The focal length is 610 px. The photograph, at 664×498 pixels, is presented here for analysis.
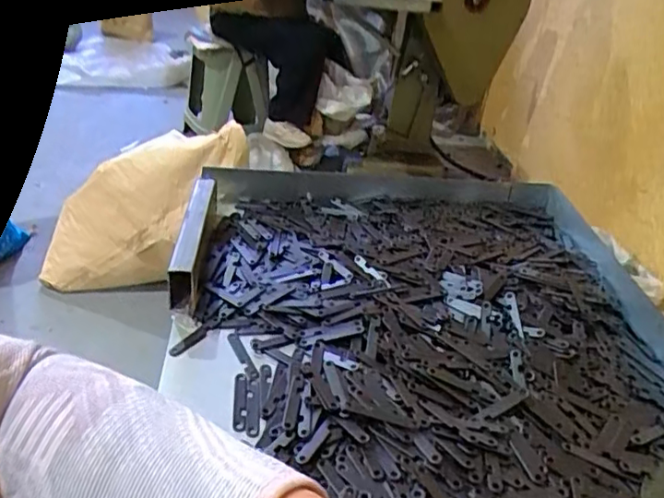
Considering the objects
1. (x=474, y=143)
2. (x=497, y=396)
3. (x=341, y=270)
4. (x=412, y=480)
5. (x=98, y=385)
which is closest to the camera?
(x=98, y=385)

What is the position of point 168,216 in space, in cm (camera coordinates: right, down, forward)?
(-44.3, -8.9, 164.9)

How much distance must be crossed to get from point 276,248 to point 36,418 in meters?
0.314

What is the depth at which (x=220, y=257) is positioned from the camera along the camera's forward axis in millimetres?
559

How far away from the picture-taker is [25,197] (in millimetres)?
2185

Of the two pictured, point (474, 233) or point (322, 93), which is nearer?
point (474, 233)

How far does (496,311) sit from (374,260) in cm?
11.7

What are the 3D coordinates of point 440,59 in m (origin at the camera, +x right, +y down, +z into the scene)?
(0.390, -0.681, 2.190)

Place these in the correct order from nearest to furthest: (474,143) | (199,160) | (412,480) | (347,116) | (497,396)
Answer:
(412,480)
(497,396)
(199,160)
(347,116)
(474,143)

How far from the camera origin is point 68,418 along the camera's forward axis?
0.287 metres

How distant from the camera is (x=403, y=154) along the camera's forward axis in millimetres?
2534

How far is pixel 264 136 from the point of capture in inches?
98.28

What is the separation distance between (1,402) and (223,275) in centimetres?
25.6

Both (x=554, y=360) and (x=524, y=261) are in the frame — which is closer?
(x=554, y=360)

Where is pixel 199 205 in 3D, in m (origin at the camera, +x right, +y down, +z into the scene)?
(-0.124, -0.041, 0.572)

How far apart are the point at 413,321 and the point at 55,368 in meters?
0.272

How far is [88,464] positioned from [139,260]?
1.532 metres

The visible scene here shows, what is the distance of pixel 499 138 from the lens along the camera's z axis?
282.5 centimetres

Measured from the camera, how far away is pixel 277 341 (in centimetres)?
47.8

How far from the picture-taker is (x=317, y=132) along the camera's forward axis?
2559 millimetres

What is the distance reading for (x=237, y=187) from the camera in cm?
67.3

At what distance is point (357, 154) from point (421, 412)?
2.139m

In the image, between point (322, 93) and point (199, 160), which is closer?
point (199, 160)
